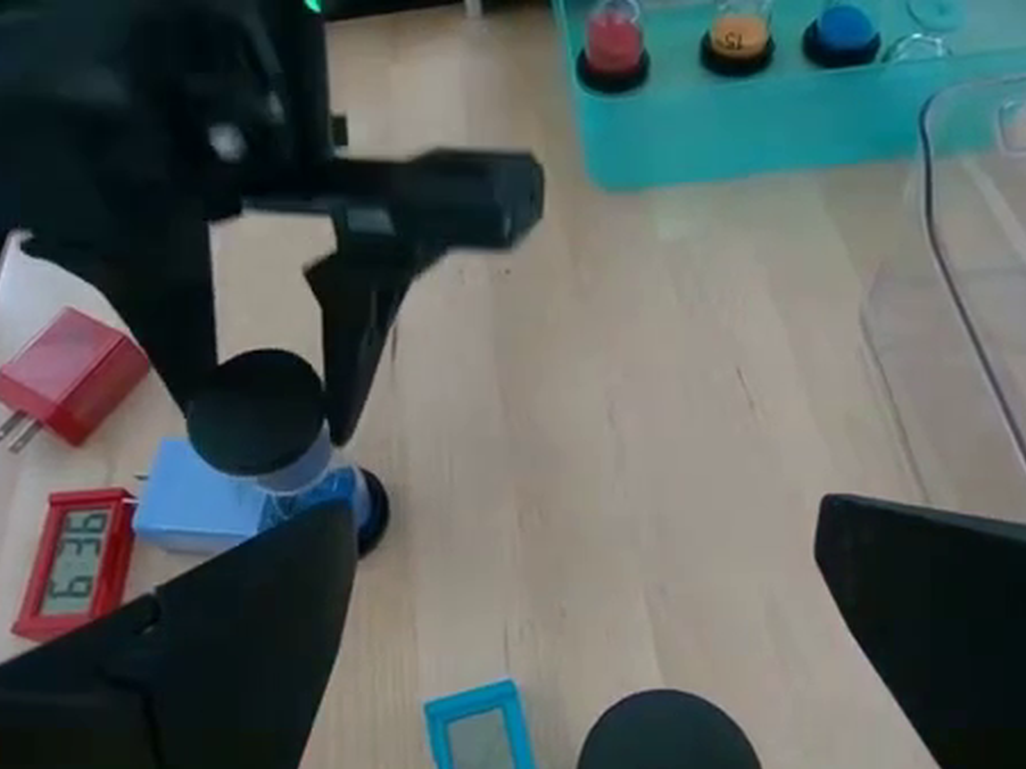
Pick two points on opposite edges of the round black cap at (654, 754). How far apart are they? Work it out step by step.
True size ~ 4.3 cm
Endpoints: (581, 754), (754, 754)
Apparent size = 754 - 581 = 173 px
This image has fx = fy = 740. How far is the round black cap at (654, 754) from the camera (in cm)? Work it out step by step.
Distance = focal length * true size / apparent size = 740 * 4.3 / 173 = 18.4 cm
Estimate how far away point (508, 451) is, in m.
0.342
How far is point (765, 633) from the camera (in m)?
0.292
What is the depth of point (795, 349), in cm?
35.9
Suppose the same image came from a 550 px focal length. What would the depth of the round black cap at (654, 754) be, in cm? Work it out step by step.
Distance = focal length * true size / apparent size = 550 * 4.3 / 173 = 13.7 cm
